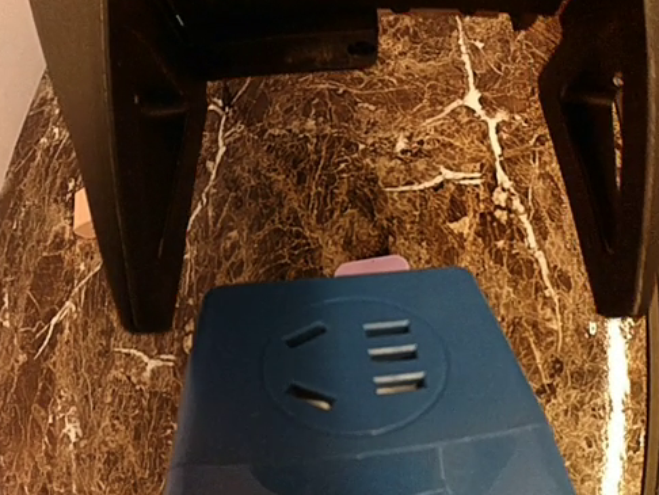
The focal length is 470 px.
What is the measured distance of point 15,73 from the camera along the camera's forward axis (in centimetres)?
56.6

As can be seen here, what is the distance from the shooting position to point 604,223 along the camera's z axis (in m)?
0.09

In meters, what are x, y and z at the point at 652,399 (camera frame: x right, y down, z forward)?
(0.202, 0.094, 0.232)

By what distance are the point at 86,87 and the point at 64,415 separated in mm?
411

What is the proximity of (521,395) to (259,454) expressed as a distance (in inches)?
1.59

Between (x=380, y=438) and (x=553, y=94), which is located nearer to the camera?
(x=380, y=438)

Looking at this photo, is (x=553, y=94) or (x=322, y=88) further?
(x=322, y=88)

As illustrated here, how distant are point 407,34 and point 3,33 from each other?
60.1 centimetres

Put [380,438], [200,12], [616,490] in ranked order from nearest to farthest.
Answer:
[380,438] < [200,12] < [616,490]

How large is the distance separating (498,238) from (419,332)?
0.24 m

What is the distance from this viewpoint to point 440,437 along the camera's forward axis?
61mm

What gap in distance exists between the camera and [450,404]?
6.5cm

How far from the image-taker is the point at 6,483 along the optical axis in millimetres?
377

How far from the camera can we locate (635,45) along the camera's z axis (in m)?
0.07

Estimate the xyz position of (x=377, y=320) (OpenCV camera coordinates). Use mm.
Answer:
(9, 13, 82)

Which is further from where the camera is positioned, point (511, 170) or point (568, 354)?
point (511, 170)

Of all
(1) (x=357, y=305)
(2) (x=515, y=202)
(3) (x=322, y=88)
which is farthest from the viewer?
(3) (x=322, y=88)

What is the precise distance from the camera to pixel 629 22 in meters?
0.07

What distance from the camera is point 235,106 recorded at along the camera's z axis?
0.41m

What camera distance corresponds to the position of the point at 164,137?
110mm

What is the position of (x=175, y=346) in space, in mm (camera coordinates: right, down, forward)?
(-123, 79, 354)

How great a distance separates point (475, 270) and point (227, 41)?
0.756 feet

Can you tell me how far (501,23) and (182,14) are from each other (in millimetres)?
329
